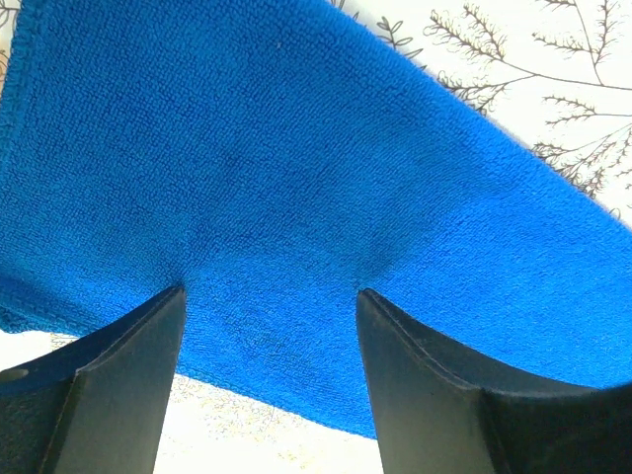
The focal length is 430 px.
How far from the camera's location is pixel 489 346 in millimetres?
191

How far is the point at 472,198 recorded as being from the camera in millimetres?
145

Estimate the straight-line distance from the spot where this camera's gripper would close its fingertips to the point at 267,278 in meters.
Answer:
0.010

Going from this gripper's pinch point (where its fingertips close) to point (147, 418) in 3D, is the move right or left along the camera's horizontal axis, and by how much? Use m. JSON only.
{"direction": "left", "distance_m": 0.026}

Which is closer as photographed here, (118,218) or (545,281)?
(118,218)

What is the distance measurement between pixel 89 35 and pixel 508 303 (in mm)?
172

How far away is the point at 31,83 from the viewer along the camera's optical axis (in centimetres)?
10.6

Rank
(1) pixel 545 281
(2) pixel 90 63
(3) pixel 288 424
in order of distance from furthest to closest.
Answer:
1. (3) pixel 288 424
2. (1) pixel 545 281
3. (2) pixel 90 63

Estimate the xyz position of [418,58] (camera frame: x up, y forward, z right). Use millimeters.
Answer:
(49, 121, 28)

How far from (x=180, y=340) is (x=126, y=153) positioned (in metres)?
0.063

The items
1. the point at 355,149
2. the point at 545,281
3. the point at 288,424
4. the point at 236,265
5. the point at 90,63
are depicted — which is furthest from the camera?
the point at 288,424

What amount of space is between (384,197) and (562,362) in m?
0.129

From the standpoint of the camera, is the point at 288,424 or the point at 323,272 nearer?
the point at 323,272

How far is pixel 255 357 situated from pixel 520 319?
0.112 m

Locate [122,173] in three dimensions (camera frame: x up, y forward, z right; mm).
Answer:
(19, 124, -59)

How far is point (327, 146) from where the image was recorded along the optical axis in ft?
0.423

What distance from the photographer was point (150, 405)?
10.6cm

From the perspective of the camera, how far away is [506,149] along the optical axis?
0.440 feet

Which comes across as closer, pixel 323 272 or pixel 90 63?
pixel 90 63

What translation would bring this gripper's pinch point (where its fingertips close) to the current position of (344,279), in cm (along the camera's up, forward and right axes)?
(0.5, 1.3, 2.6)

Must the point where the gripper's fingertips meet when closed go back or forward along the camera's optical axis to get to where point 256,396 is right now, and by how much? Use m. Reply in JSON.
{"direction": "forward", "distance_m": 0.046}

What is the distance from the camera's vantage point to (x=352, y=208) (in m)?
0.143

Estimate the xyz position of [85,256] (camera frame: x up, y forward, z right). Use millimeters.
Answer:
(-7, 138, -79)

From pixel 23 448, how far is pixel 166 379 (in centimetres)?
7.1

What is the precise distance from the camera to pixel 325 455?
235 mm

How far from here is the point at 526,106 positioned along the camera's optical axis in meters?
0.132

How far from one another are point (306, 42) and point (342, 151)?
33mm
